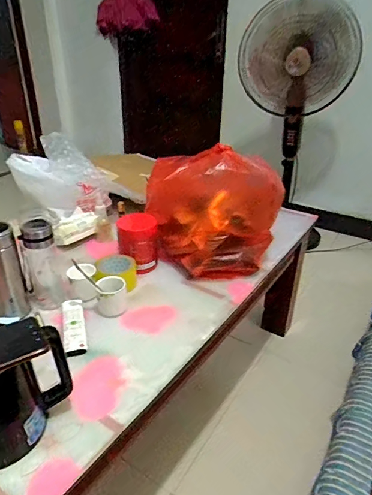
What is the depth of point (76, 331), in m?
0.77
